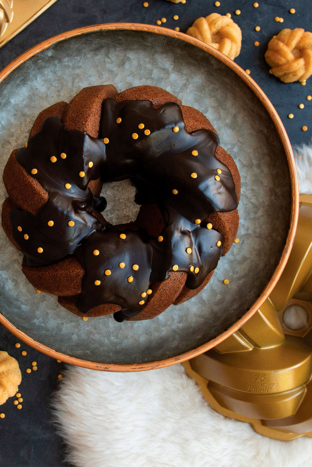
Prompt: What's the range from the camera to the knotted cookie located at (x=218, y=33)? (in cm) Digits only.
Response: 68.8

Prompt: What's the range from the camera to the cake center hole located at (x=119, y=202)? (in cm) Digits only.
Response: 61.1

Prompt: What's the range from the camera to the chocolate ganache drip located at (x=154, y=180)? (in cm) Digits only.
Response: 54.2

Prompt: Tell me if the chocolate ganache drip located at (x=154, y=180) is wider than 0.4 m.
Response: no

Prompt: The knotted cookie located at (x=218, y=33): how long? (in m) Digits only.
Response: 0.057

